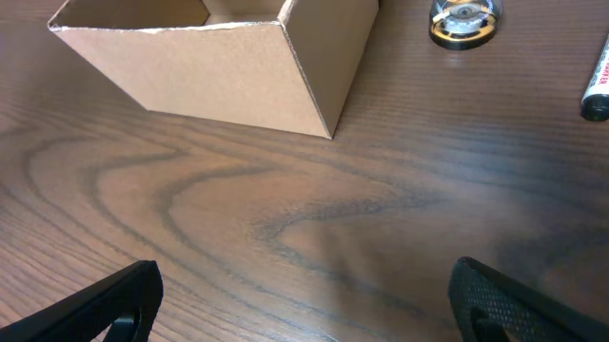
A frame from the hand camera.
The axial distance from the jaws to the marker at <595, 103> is 95 millimeters.
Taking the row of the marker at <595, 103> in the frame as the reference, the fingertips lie below it.
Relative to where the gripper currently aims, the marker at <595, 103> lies 158 millimeters to the right and 35 millimeters up.
